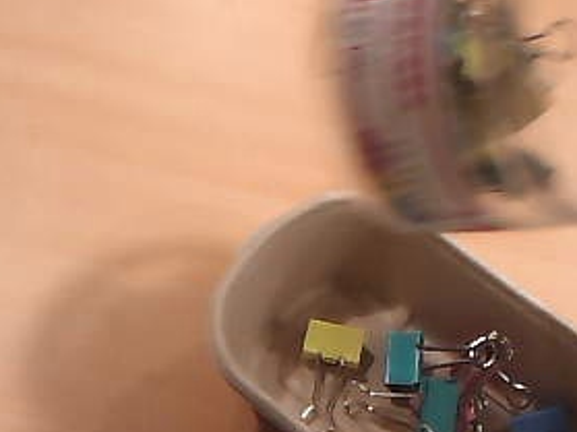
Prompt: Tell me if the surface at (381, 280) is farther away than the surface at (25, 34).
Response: No

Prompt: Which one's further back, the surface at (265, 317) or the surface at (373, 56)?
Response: The surface at (265, 317)

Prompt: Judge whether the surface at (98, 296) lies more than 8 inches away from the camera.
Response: Yes

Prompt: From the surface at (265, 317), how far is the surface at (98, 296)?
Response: About 3 inches

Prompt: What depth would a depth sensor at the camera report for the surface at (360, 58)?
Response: About 10 inches

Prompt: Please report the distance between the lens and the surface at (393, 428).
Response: About 15 inches

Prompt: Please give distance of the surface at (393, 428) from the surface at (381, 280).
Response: About 3 inches

